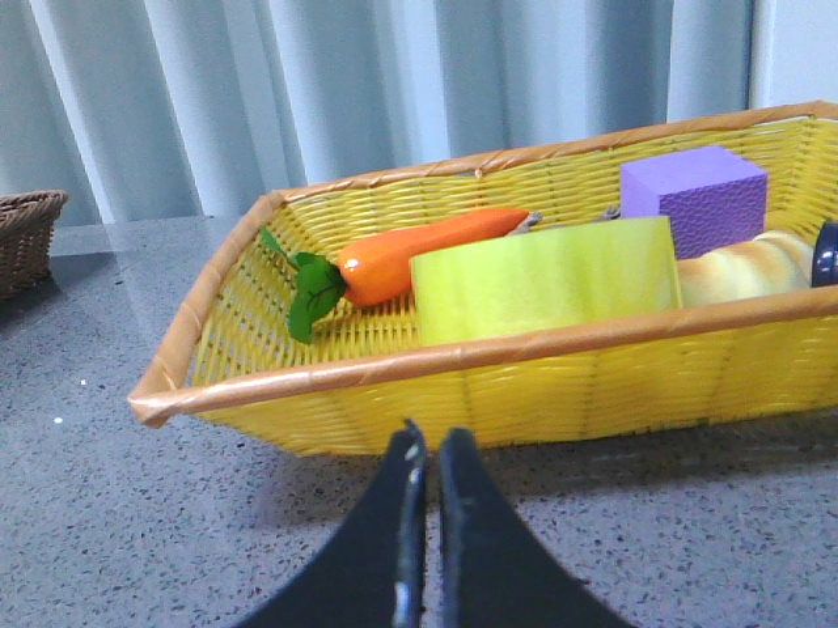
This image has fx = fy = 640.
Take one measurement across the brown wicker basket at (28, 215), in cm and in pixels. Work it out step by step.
True size ~ 8.6 cm
Edges: (34, 191), (34, 284)
Apparent size = 284 - 191 = 93 px
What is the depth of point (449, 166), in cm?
46.0
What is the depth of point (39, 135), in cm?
75.3
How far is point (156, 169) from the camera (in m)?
0.740
